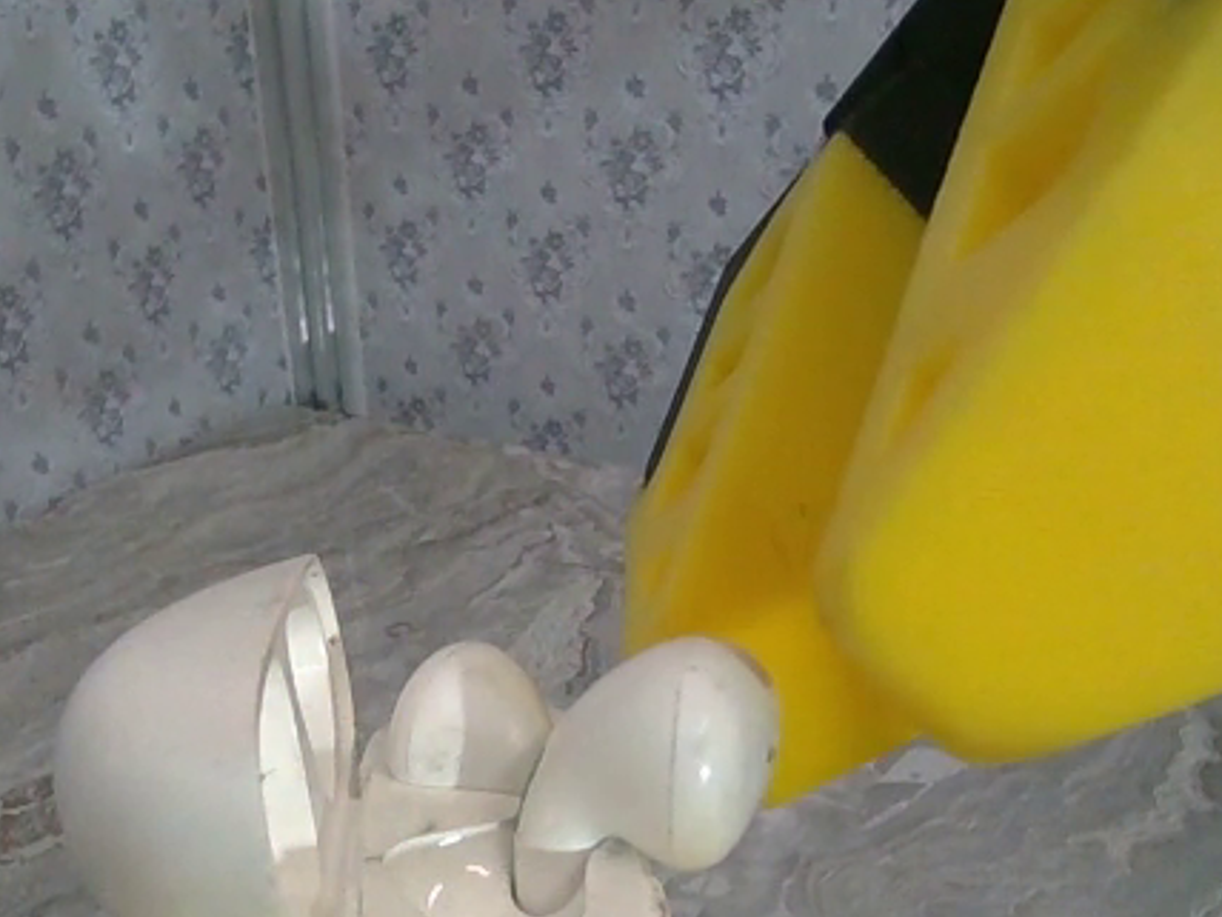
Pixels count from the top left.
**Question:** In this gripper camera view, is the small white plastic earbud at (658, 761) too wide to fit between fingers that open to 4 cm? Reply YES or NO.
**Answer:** NO

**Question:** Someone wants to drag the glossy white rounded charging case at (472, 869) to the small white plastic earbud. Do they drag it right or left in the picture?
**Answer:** right

